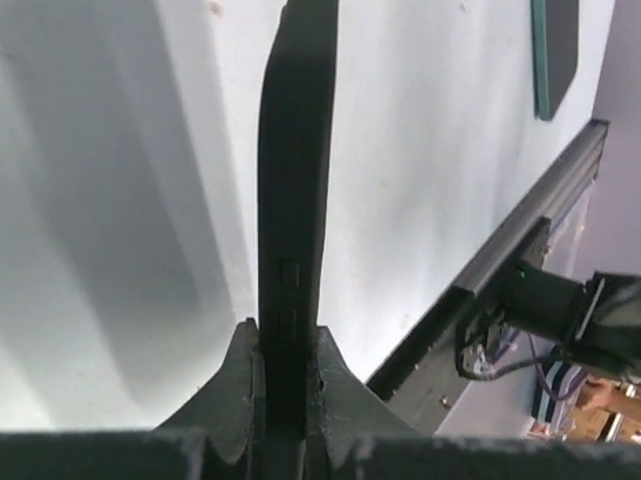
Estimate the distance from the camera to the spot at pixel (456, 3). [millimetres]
303
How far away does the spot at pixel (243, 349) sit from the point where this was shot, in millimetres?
119
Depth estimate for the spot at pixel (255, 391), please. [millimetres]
94
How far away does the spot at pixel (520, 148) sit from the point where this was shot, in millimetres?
465
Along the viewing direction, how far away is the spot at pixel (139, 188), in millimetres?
169
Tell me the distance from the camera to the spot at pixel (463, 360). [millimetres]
478
